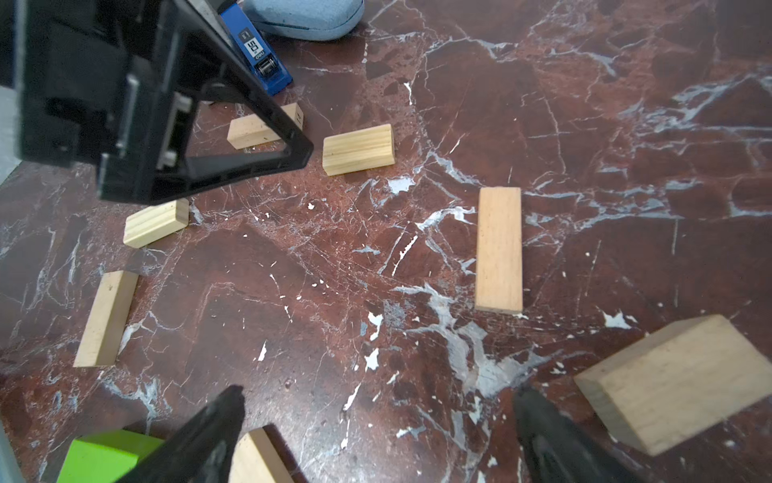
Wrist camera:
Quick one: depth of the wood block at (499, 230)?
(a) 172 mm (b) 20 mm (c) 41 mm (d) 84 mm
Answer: (a)
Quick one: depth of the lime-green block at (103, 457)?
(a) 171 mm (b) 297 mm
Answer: (a)
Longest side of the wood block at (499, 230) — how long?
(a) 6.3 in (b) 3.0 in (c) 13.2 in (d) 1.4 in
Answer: (b)
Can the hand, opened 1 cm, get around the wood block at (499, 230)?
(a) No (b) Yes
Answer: (a)
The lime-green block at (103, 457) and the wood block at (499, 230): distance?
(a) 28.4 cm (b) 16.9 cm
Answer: (a)
